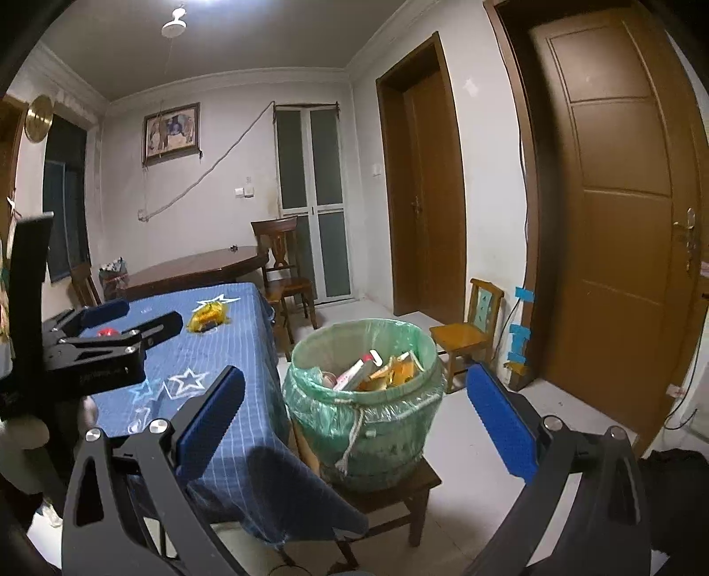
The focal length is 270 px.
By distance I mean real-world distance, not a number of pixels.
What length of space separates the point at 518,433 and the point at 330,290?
2739mm

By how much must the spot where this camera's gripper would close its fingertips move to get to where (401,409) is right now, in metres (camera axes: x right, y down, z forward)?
(0.052, 0.105, 0.184)

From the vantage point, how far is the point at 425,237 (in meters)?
2.063

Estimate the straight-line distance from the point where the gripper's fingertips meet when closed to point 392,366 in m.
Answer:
0.329

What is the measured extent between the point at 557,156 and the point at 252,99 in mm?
2485

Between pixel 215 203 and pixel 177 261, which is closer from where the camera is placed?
pixel 177 261

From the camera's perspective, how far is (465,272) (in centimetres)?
144.5

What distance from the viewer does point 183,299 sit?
0.756m

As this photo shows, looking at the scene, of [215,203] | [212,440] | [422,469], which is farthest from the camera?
[215,203]

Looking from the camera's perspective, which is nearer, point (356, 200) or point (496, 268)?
point (496, 268)

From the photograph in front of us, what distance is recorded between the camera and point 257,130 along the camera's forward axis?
6.700ft

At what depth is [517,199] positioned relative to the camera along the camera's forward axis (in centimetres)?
100.8

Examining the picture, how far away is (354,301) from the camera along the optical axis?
2.836 meters

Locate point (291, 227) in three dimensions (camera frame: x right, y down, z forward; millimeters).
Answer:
(-570, -568, 2227)

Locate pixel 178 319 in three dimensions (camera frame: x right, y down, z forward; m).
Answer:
(-0.127, 0.017, 0.161)

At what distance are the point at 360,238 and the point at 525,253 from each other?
1832mm

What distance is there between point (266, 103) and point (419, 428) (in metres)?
2.748

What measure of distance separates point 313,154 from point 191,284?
180.0cm

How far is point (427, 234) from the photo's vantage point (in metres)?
2.015

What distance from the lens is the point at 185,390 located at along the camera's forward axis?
12.53 inches

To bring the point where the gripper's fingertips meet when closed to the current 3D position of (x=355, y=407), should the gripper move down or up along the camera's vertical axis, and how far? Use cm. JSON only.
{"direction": "down", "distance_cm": 9.9}

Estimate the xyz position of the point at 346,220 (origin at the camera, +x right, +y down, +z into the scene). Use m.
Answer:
(-0.116, -0.719, 2.590)

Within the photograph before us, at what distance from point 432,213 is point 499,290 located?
3.162ft

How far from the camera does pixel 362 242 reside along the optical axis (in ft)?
8.831

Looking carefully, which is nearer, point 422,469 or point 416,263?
point 422,469

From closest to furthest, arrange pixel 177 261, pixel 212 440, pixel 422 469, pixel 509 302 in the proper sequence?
pixel 212 440 < pixel 422 469 < pixel 509 302 < pixel 177 261

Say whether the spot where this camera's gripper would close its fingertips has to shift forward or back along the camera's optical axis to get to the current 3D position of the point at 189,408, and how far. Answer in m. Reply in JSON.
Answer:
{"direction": "back", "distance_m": 0.052}
